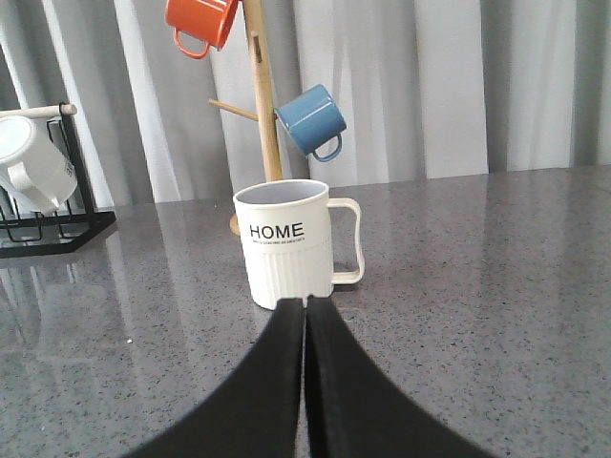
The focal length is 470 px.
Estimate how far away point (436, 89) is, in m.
0.706
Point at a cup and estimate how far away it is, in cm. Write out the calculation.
Pixel: (312, 119)
Edge pixels: (293, 140), (339, 111)
Span in pixels = √((339 - 293)² + (140 - 111)²) = 54 px
Real span ≈ 6.7 cm
Distance from the camera = focal length × real span / span in pixels = 470 × 6.7 / 54 = 58.3 cm
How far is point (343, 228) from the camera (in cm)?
57.6
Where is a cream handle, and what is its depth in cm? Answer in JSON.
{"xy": [338, 202], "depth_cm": 39.4}
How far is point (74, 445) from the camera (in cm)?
27.8
